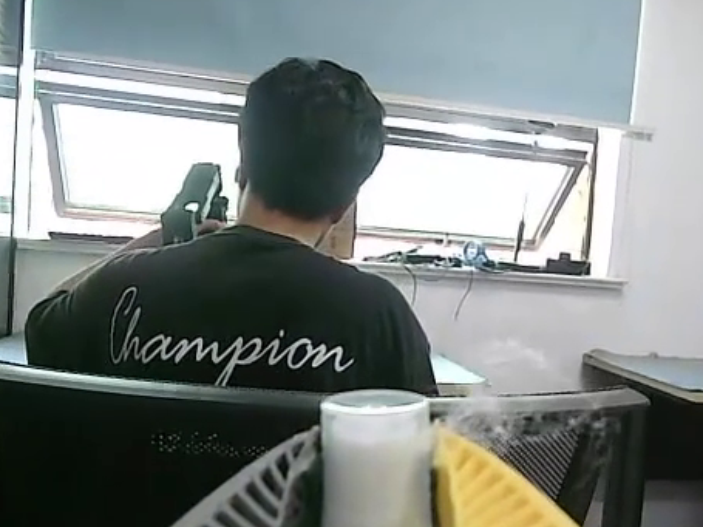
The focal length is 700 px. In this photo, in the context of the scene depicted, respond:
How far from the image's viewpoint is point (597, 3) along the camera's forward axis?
82.68 inches

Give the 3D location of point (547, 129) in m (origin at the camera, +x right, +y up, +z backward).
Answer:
(0.611, 0.419, -2.163)

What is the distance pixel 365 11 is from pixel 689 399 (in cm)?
136.2

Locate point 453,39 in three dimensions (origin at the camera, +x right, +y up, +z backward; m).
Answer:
(0.297, 0.648, -2.046)

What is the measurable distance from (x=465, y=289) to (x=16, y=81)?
53.87 inches

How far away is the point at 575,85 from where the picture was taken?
6.911 ft

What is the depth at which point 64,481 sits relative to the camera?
497 millimetres

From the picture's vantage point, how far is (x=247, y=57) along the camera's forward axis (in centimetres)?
196.9

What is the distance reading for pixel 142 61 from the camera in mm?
1933

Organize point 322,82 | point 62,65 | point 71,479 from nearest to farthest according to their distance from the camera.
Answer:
point 71,479 → point 322,82 → point 62,65

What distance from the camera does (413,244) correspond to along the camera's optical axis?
2188mm

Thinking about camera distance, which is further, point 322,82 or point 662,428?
point 662,428

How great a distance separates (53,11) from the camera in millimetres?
1903

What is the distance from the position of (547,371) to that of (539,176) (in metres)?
0.629

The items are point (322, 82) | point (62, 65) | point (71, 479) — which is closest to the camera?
point (71, 479)

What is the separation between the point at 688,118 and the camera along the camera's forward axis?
217.7 centimetres

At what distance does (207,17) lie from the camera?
194.9cm

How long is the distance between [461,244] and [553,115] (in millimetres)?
481

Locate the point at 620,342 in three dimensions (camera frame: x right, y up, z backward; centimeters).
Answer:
(85.9, -25.1, -217.0)

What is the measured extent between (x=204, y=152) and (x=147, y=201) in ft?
0.710

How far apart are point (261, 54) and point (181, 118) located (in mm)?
298

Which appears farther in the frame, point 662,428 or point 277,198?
point 662,428

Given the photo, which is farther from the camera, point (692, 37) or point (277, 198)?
point (692, 37)
